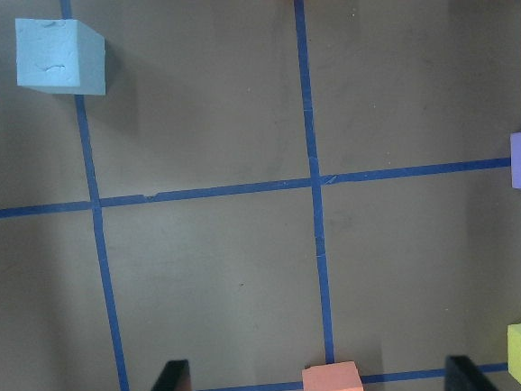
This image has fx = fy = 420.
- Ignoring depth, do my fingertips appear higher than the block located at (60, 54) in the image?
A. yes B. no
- B. no
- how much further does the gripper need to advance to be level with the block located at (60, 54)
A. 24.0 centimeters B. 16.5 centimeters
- A. 24.0 centimeters
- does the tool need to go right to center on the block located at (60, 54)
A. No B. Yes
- A. No
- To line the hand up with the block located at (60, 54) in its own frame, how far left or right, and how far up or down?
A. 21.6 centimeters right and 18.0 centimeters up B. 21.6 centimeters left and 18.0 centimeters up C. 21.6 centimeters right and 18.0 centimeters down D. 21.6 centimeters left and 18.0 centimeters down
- B. 21.6 centimeters left and 18.0 centimeters up
